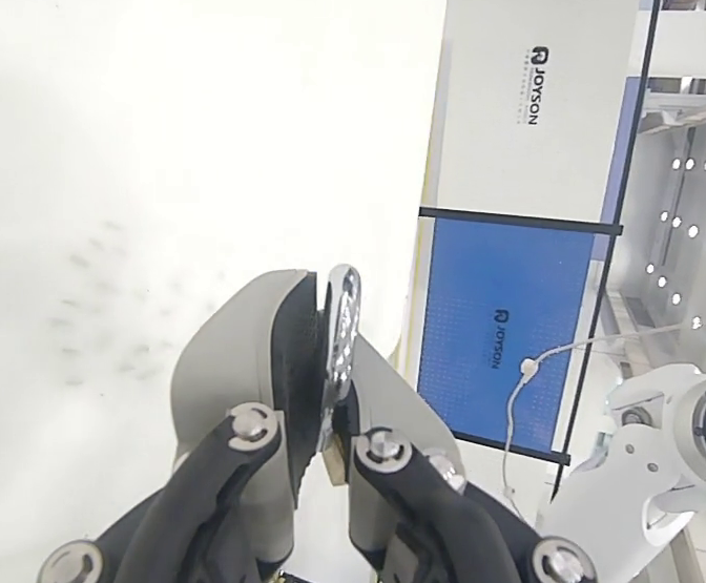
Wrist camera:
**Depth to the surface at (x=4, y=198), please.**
Around 13.9 cm

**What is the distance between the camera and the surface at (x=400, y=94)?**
Around 48.5 cm

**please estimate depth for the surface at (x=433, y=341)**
Around 356.4 cm

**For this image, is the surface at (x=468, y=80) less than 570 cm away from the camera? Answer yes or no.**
Yes

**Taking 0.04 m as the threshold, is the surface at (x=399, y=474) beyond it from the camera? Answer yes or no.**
Yes

